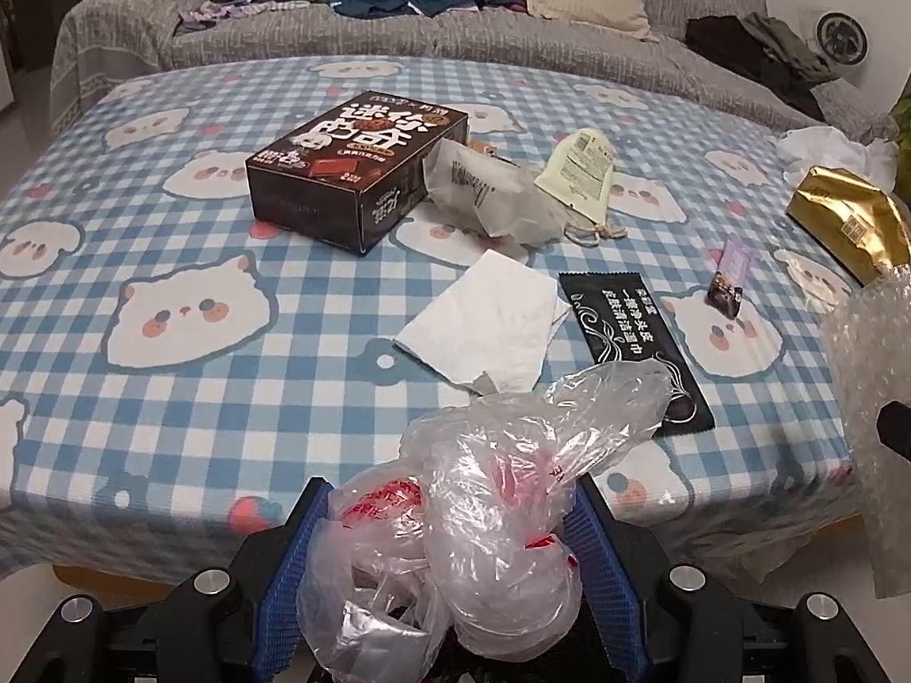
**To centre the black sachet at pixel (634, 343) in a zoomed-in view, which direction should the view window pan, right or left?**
right

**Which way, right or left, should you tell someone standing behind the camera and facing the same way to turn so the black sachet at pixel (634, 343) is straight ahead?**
right

